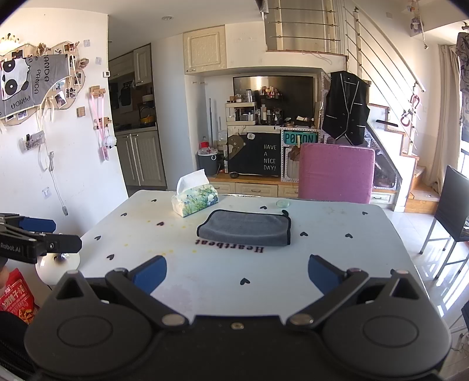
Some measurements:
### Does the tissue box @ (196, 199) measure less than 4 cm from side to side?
no

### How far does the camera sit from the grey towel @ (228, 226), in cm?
73.3

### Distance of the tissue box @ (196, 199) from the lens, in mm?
827

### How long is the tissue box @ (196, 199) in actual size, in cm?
18.9

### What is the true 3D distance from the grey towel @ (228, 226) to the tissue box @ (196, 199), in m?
0.187

